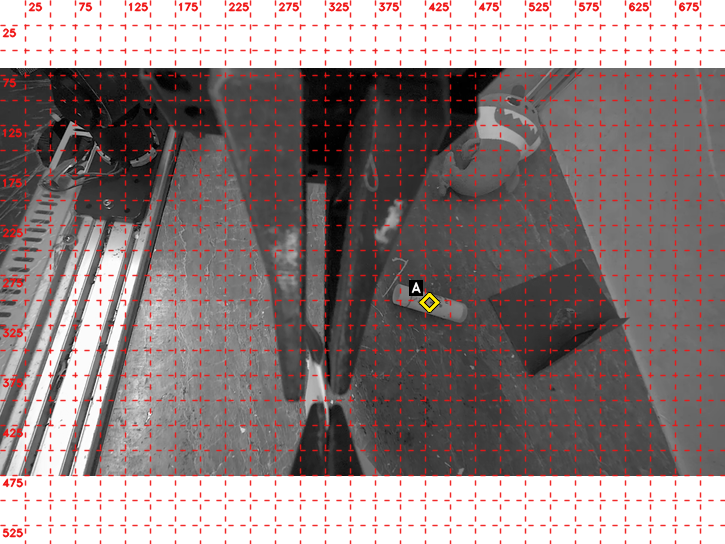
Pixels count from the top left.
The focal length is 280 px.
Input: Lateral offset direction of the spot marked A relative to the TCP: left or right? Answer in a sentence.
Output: With respect to the fingers, the spot marked A is located on the right.
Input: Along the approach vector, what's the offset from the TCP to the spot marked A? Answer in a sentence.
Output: To be level with the spot marked A, the gripper must still advance 23.9 centimeters.
